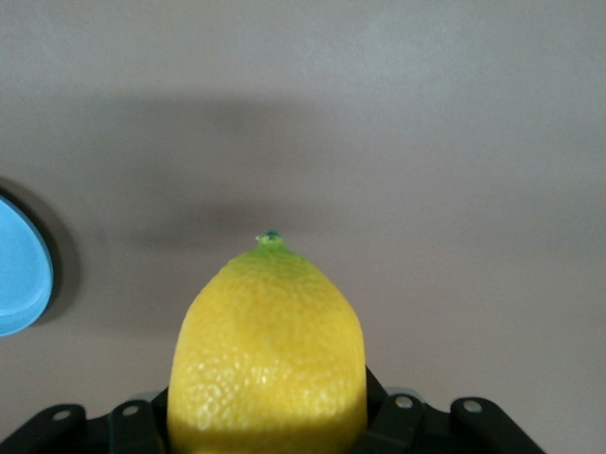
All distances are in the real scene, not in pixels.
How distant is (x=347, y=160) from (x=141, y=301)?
29.5 centimetres

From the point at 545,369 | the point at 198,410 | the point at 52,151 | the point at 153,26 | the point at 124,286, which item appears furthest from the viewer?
the point at 545,369

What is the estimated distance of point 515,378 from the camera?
475 millimetres

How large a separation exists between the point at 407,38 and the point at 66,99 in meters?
0.334

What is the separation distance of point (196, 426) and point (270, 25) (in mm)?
335

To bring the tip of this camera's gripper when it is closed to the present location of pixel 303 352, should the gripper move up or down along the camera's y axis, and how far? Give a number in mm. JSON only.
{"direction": "up", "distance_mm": 25}

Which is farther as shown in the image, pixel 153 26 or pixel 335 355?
pixel 153 26

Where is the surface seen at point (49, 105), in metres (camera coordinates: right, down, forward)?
(-0.254, -0.123, 0.361)

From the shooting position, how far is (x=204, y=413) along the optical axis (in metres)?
0.100

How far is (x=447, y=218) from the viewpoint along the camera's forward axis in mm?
397

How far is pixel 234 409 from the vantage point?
98mm

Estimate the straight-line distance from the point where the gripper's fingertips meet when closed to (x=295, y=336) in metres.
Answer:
0.065

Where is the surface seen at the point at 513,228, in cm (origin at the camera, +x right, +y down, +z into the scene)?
(22.9, 0.0, 39.9)

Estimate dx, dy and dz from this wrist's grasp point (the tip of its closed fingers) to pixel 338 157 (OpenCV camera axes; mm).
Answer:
(45, -133, 212)

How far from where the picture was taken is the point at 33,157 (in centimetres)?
38.0

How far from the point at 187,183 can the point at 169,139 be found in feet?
0.155

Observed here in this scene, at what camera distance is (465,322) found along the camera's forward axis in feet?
1.458

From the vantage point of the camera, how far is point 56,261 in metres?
0.424

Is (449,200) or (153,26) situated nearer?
(153,26)

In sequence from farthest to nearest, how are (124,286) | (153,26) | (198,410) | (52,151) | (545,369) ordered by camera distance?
(545,369) → (124,286) → (52,151) → (153,26) → (198,410)

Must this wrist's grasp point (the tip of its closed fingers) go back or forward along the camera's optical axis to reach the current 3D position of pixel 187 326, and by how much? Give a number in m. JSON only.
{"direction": "back", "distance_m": 0.046}

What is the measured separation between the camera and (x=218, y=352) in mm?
105

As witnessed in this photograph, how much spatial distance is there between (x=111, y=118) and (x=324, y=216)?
0.239m

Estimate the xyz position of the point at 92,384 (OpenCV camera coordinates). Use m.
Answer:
(-0.287, 0.211, 0.490)

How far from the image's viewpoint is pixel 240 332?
106 millimetres

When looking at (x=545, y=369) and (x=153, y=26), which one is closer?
(x=153, y=26)

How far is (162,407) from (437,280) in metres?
0.368
